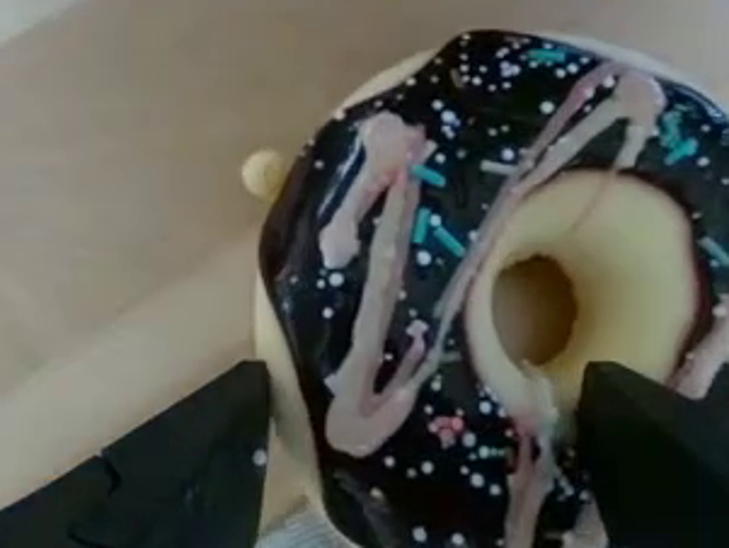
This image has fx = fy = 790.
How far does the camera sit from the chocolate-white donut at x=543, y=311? 0.119 m
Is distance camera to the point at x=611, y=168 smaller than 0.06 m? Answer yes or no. no
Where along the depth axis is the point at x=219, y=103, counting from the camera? 0.122 m
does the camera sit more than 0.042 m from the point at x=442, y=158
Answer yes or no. yes
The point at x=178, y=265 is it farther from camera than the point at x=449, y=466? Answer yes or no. yes
